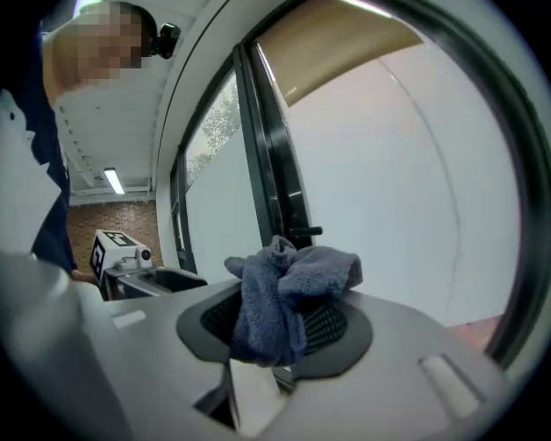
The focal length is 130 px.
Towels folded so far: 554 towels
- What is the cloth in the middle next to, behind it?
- A window with a dark frame
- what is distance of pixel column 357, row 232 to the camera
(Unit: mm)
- 342 mm
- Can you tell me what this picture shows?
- A fisheye view shows a crumpled blue-grey cloth at a gripper beside large dark-framed windows, with a person leaning in on the left and a brick wall in the background.
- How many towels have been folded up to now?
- So far, 554 towels have been folded.
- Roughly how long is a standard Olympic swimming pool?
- About 50 metres
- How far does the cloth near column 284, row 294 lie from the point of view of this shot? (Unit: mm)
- 80 mm
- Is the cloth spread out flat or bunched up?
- The cloth is bunched up.
